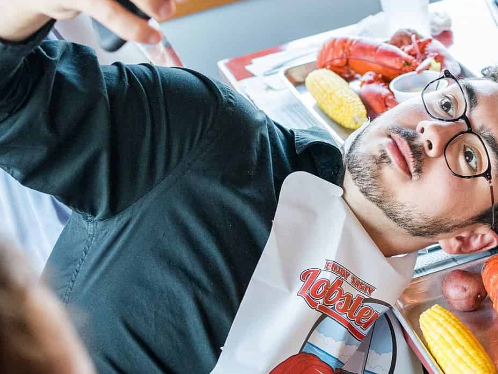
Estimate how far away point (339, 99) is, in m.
2.057
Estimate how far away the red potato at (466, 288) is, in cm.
143.3
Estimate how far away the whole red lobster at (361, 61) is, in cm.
218.8
